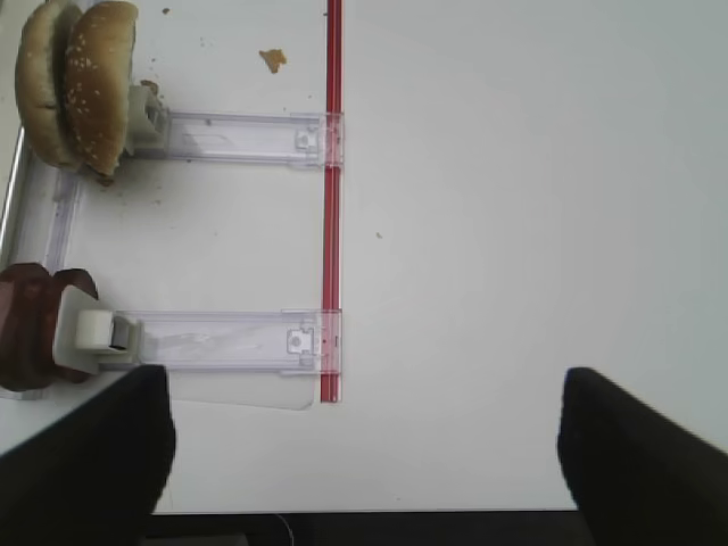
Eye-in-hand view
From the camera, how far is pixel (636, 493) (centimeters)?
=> That's 9.0 centimetres.
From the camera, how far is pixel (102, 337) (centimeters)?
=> That's 28.5 centimetres.
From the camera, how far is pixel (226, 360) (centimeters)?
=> That's 32.5 centimetres.
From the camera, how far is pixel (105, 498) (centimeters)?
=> That's 9.3 centimetres.
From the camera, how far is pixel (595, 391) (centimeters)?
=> That's 10.3 centimetres.
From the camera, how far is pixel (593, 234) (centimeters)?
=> That's 36.8 centimetres.
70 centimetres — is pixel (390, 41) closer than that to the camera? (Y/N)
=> Y.
